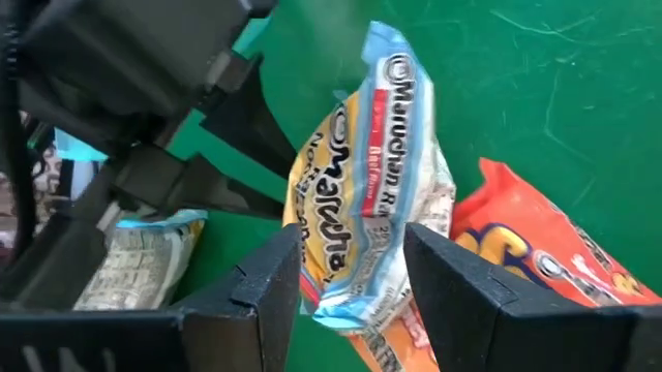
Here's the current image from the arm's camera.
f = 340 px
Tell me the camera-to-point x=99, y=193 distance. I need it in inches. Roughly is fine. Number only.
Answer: 5
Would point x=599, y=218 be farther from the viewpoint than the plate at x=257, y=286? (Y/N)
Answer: no plate visible
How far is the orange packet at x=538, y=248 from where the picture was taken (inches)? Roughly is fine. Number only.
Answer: 5
